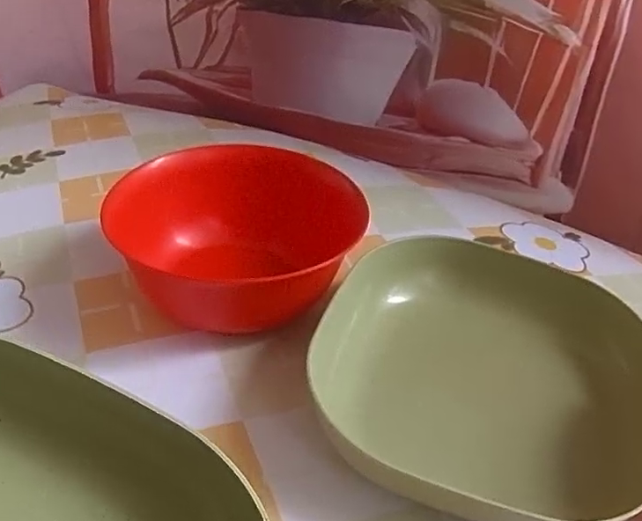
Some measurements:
Q1. What is the distance between the camera and the spot at (400,180)? No need to be exact.
A1. 44 cm

Q2. How distant is the spot at (400,180) from the spot at (77,13)? No need to be exact.
A2. 33 cm

Q3. How far is the spot at (166,227) from where the picture was taken? No need to be exact.
A3. 33 cm

Q4. Could you estimate how far the spot at (59,482) is from the camera? No need to be exact.
A4. 15 cm

